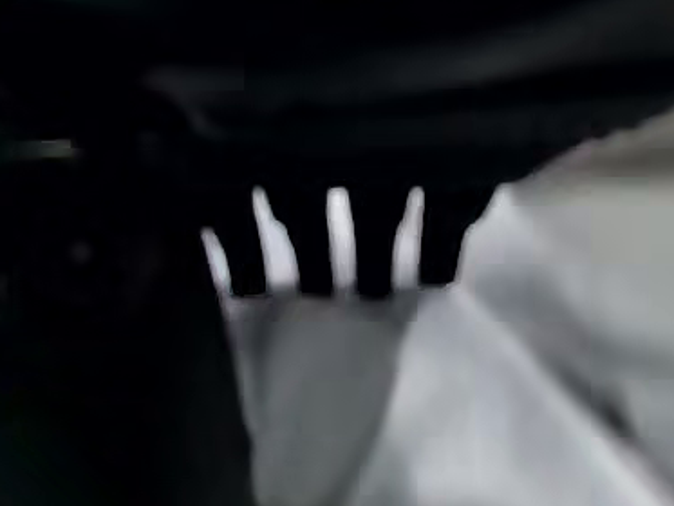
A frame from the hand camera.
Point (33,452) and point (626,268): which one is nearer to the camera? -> Point (33,452)
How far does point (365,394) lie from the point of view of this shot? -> Approximately 101 millimetres
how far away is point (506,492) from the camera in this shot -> Approximately 89 millimetres
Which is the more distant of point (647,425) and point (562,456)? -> Point (647,425)
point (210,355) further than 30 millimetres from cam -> Yes
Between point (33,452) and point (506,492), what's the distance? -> Approximately 72 millimetres
